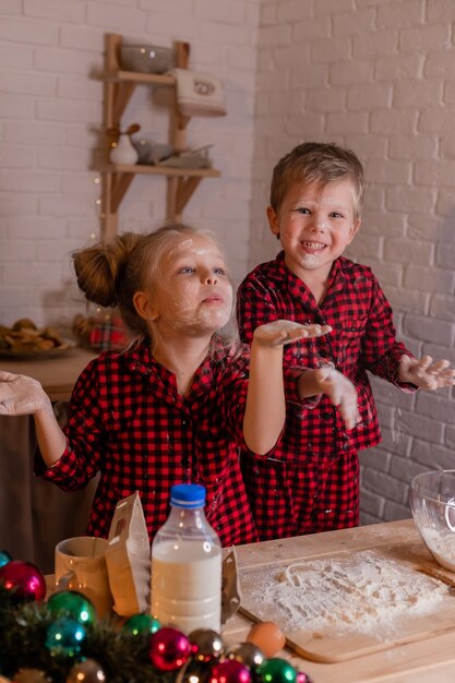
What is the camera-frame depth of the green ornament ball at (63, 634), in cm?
98.3
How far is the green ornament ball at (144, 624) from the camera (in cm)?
101.1
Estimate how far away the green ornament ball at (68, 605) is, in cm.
104.0
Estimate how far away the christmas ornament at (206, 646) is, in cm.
99.7
